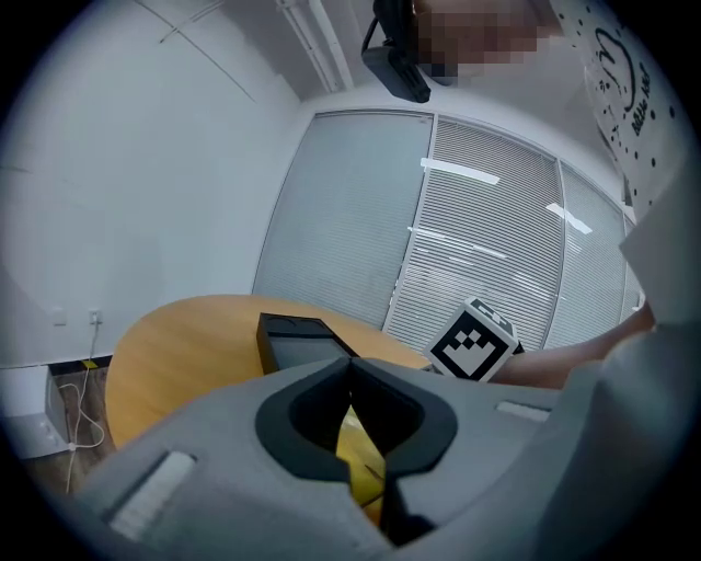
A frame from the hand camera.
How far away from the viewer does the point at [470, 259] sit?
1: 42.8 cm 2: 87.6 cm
2

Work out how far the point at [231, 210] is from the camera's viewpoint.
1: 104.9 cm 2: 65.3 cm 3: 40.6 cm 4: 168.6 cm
1

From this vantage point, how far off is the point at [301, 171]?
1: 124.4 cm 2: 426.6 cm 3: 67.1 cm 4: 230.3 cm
1

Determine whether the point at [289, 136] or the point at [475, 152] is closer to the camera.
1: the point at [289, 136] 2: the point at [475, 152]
2

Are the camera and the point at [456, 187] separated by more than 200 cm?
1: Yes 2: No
2

